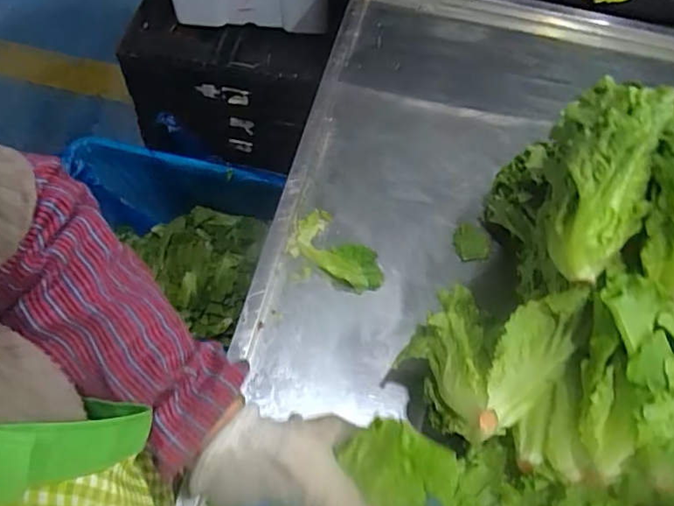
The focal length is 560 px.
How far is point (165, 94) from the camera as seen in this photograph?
1105 millimetres

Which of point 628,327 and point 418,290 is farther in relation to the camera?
point 418,290

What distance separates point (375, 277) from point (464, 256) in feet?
0.35

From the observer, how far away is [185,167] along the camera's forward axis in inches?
49.49

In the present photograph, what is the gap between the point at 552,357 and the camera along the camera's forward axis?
392 millimetres

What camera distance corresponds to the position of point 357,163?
26.32 inches

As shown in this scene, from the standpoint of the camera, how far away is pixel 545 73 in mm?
854

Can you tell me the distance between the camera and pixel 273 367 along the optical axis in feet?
1.81

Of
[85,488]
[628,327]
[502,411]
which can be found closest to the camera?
[85,488]

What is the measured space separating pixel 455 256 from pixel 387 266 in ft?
0.25

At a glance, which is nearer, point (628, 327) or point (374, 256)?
point (628, 327)

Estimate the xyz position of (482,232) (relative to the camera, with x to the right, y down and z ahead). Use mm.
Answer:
(165, -23, 634)

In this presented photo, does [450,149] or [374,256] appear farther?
[450,149]

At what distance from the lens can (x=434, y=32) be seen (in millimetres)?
832

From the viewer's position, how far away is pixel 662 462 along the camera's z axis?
0.35 m

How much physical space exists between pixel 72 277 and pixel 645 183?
1.213ft

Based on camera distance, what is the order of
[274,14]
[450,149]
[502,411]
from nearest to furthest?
[502,411]
[450,149]
[274,14]

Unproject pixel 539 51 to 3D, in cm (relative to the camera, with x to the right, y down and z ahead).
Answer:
(30.3, -30.1, 83.9)

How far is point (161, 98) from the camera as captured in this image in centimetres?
111.7

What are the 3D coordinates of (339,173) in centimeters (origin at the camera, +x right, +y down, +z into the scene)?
(0.3, -9.3, 65.9)

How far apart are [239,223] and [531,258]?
906 mm

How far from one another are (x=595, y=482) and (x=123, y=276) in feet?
1.16

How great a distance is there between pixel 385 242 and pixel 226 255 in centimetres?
71.9
